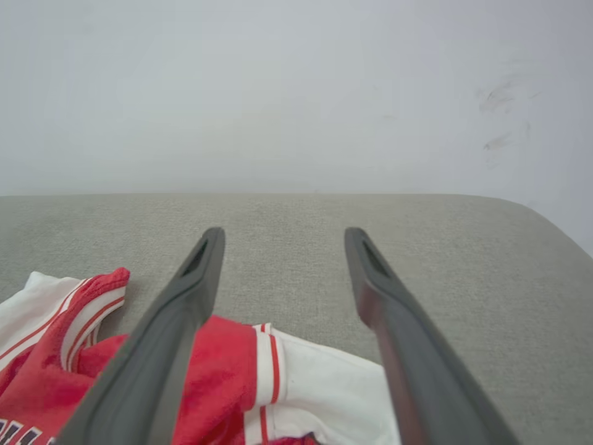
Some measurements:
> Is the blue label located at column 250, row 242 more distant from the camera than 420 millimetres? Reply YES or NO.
blue label not visible
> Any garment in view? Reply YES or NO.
YES
